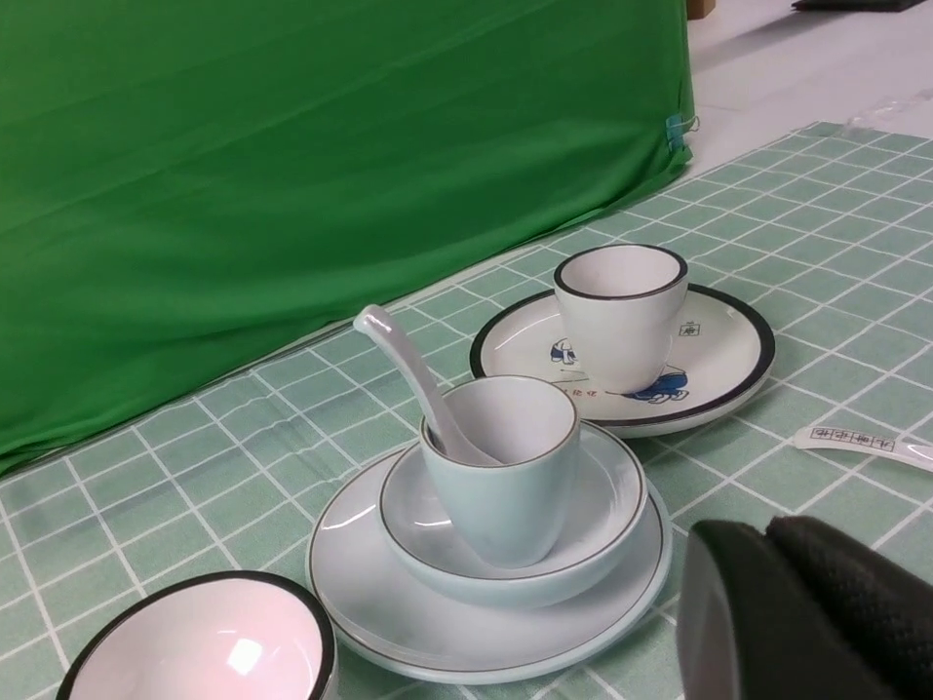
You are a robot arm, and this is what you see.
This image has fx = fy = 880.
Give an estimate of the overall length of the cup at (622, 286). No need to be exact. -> approx. 9 cm
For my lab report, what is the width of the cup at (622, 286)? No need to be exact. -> approx. 7 cm
